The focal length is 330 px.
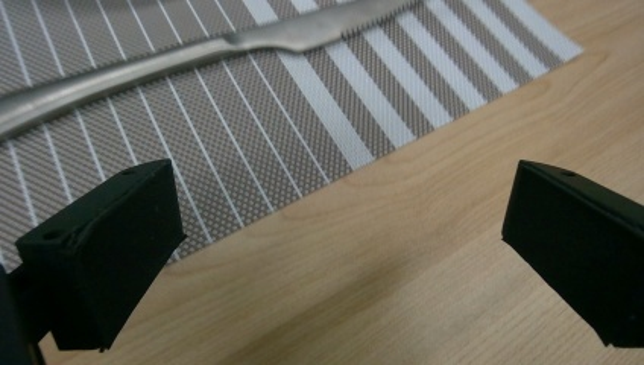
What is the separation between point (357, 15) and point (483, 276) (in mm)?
135

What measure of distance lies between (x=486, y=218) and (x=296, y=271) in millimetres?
83

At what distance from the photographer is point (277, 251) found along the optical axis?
0.124 metres

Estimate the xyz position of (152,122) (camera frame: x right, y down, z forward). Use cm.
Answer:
(-7.0, -2.5, 13.6)

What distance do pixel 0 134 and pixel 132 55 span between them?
0.058 m

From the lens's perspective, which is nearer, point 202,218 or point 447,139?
point 202,218

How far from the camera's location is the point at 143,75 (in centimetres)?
13.9

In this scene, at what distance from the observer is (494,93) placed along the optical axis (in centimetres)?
16.4

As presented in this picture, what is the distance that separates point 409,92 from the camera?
0.518 ft

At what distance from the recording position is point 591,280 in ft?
0.220

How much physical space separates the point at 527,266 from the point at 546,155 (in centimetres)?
5.6

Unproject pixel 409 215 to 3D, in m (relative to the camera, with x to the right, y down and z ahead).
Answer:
(0.036, 0.013, 0.136)

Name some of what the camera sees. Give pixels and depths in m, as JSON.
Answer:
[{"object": "placemat", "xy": [228, 137], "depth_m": 0.138}, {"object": "knife", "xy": [190, 53], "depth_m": 0.144}]

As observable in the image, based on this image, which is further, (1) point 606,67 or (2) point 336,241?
(1) point 606,67

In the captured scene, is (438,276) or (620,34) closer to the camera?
(438,276)

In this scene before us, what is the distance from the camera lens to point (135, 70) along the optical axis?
0.138 meters

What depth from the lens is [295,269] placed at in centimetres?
12.2

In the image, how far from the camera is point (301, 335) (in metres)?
0.114
